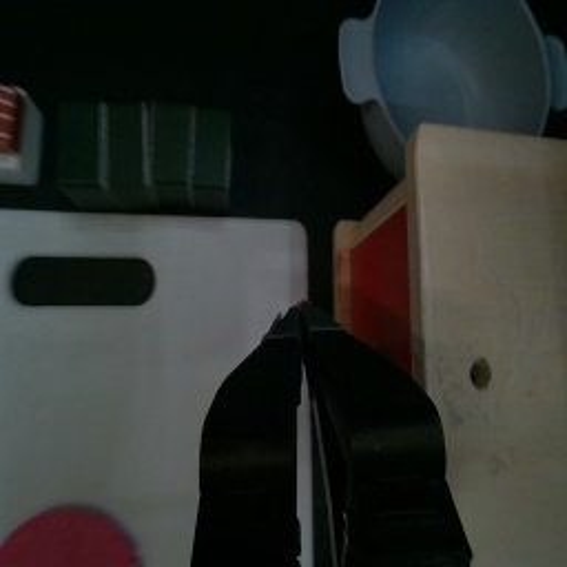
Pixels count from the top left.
| nearer the camera, the blue-grey bowl located at x=455, y=67 or point x=386, y=541 | Point x=386, y=541. |
| the dark green sushi roll located at x=145, y=151 range from camera | 18.1 cm. |
| estimated 3D distance, the blue-grey bowl located at x=455, y=67 to the dark green sushi roll located at x=145, y=151 | 21.8 cm. |
| point x=262, y=114 vs point x=364, y=433 nearer camera | Point x=364, y=433. |
| point x=379, y=475 compared to point x=47, y=295, nearer | Point x=379, y=475. |
| point x=242, y=235 ↔ point x=34, y=472 distance | 15.0 cm. |
| viewer distance to point x=34, y=472 | 18.4 cm. |
| estimated 3D distance, point x=379, y=475 to point x=47, y=295 | 19.9 cm. |
